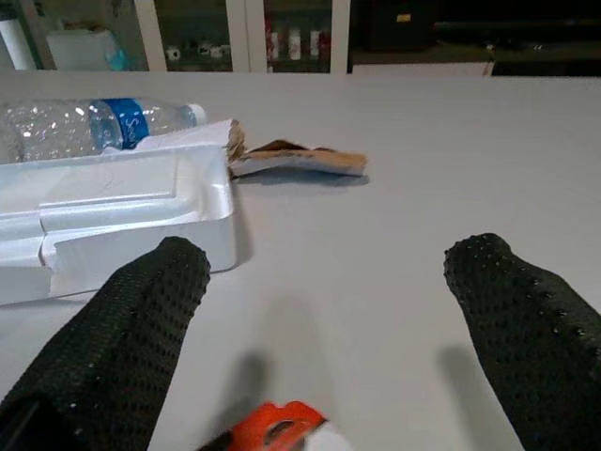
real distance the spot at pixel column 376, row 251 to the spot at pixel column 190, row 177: 114 millimetres
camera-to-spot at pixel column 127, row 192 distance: 198 millimetres
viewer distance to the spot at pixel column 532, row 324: 70 millimetres
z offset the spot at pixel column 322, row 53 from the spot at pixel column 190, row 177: 1097 millimetres
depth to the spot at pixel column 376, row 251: 208 millimetres
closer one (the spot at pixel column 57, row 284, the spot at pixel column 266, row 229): the spot at pixel column 57, row 284
